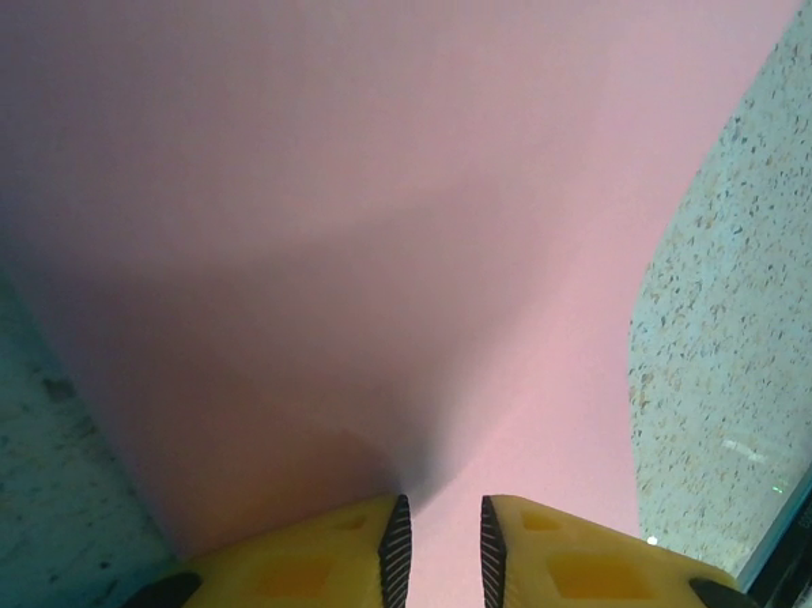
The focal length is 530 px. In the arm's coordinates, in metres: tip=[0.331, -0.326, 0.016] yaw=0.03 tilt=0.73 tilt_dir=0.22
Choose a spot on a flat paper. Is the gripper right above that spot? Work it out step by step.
Flat paper: at (408, 245)
Spot straight below the gripper: (421, 504)
Gap right in the picture ≈ -0.004 m
Gap up in the picture ≈ 0.048 m
Picture right, in the arm's axes = (cos(yaw), sin(yaw)) = (cos(0.03), sin(0.03)) = (1.000, 0.030)
Picture up, in the arm's axes = (-sin(yaw), cos(yaw)) = (-0.030, 1.000)
Move = gap right × picture right + gap up × picture up = -0.004 × (1.000, 0.030) + 0.048 × (-0.030, 1.000) = (-0.005, 0.048) m
New position = tip + move = (0.331, -0.326) + (-0.005, 0.048) = (0.326, -0.278) m
Length of the move = √((-0.005)² + 0.048²) = 0.048 m
Lined up (within 0.02 m)? 0.048 ≥ 0.02, so no
